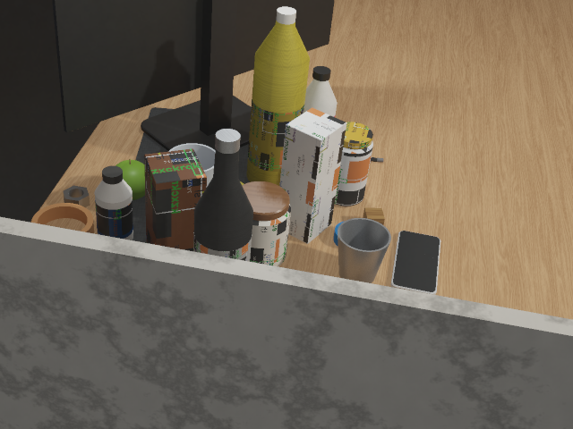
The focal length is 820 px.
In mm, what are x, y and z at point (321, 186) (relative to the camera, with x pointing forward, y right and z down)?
(1265, 54, -43)

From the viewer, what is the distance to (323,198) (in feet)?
4.234

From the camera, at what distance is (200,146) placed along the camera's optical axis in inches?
51.42

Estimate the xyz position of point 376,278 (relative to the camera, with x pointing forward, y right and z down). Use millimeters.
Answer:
(1264, 138, 98)

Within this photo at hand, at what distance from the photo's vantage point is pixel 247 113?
159.7 centimetres

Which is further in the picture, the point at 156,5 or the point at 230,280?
the point at 156,5

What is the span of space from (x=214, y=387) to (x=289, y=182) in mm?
540

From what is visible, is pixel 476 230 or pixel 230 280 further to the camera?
pixel 476 230

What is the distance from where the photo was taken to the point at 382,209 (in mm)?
1407

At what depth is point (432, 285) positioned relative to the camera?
1250 millimetres

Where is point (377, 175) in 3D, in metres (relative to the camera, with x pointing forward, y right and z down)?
(1.487, 0.164, -0.070)

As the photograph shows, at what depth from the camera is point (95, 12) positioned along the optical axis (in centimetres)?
124.9

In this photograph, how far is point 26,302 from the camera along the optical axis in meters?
0.759

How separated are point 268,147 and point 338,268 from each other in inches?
9.82

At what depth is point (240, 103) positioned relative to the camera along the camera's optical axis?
162.8cm

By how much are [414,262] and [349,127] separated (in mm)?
248

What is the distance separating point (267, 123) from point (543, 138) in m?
0.618

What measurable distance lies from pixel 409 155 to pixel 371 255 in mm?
410

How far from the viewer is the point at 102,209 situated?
4.014ft

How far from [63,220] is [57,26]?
12.00 inches
